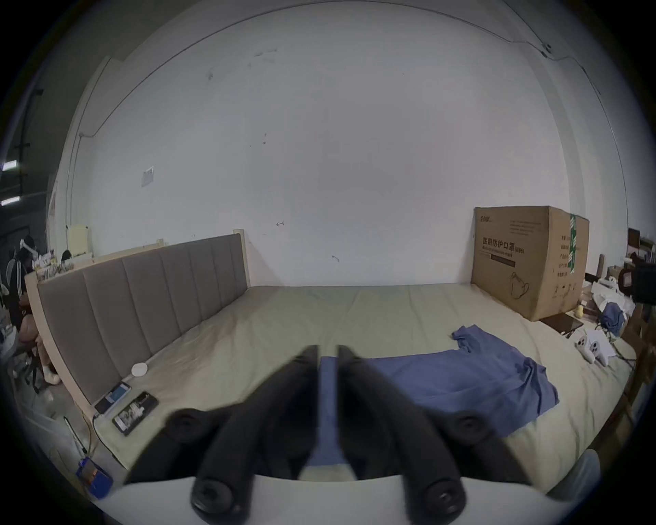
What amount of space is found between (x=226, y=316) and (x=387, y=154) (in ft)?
3.978

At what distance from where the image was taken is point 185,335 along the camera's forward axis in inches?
23.58

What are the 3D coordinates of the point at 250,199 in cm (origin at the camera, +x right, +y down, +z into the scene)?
(-49.5, -41.2, 114.1)

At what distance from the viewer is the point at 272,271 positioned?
1.232 m

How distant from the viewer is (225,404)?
1.081 feet

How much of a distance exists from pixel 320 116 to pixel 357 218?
686 mm

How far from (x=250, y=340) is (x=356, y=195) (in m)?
0.914

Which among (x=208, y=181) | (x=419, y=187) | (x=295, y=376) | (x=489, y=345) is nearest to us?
(x=295, y=376)

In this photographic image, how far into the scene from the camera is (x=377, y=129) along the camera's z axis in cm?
95.8

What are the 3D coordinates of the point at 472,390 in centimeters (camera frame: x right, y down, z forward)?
(34.5, 30.5, 31.6)

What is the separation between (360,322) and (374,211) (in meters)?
0.654

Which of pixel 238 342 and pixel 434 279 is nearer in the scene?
pixel 238 342

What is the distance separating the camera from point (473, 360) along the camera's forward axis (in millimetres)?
412

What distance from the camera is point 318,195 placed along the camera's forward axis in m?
1.095

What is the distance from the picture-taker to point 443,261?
1092 millimetres

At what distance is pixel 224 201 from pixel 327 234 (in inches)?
29.33

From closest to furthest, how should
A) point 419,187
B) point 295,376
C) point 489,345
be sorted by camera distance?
1. point 295,376
2. point 489,345
3. point 419,187

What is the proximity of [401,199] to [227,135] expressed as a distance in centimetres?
125.0

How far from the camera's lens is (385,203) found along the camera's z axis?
106.2cm

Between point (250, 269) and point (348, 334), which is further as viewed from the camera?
point (250, 269)

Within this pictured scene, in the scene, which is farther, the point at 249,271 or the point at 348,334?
the point at 249,271

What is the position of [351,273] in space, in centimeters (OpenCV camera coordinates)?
(14.0, 6.1, 117.3)

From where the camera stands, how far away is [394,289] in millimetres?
1048
